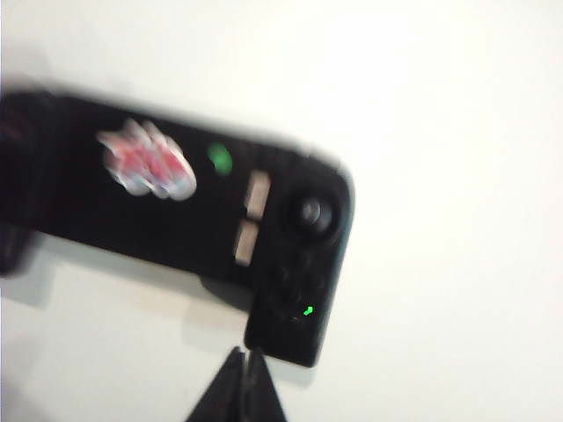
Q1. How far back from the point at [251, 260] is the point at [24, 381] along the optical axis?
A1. 64 mm

